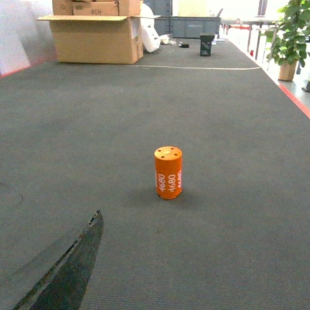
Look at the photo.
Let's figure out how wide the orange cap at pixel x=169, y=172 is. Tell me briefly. Looks like 0.043 m.
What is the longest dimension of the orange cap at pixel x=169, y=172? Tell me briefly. Estimated 0.091 m.
